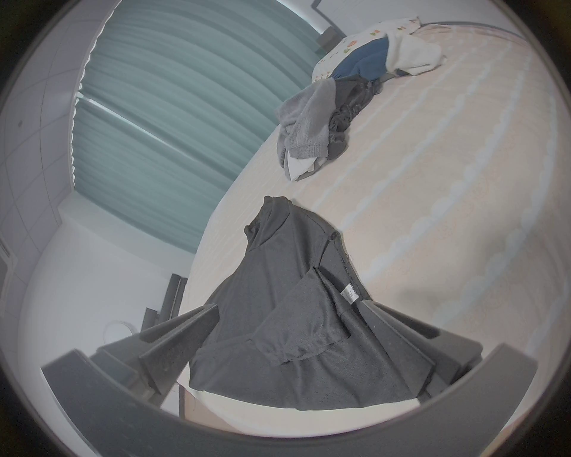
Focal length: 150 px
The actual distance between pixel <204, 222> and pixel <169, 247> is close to 995 mm.
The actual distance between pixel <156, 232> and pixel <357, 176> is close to 2838 mm.
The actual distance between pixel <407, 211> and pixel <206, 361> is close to 533 mm.
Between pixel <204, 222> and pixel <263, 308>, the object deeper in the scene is pixel <204, 222>.
